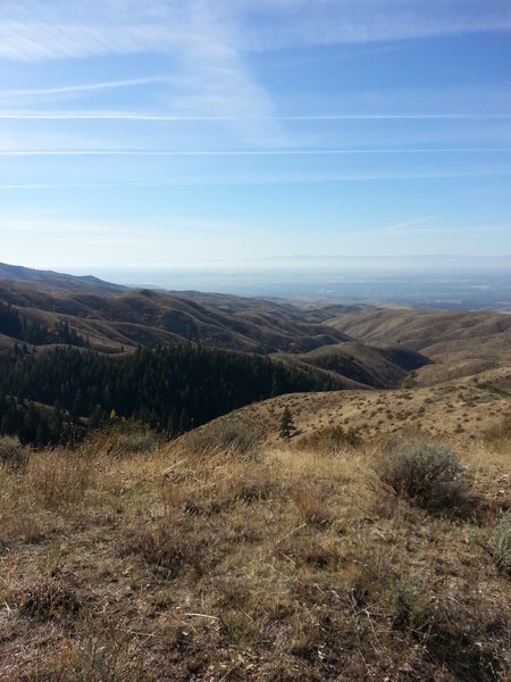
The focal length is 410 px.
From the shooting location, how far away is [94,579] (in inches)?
152

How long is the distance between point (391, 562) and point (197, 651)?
2218 millimetres

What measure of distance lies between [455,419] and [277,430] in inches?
726

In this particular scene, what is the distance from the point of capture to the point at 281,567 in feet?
13.5

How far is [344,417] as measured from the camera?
32719mm

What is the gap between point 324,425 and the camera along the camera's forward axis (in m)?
33.7

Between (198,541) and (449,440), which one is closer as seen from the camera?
(198,541)

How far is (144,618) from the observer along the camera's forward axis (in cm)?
336

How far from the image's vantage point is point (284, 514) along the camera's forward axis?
17.3 feet

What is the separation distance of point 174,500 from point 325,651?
2.78 meters

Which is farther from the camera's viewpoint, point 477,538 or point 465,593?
point 477,538

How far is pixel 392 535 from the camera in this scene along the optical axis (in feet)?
15.9

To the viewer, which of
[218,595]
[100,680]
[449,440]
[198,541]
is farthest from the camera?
[449,440]

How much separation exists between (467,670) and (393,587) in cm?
72

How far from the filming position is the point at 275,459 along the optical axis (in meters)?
8.06

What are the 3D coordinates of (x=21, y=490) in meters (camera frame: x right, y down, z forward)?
(-3.27, 2.08, 5.73)

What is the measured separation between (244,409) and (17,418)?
36195mm

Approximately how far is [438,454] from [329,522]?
2180mm

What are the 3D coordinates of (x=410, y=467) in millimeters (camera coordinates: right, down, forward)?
(2281, 1864, 6043)

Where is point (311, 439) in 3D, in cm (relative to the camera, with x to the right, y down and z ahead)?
(196, 342, 1430)

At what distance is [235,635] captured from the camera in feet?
10.4

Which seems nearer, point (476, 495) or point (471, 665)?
point (471, 665)

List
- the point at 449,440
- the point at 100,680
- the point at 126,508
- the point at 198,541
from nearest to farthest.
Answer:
the point at 100,680 → the point at 198,541 → the point at 126,508 → the point at 449,440
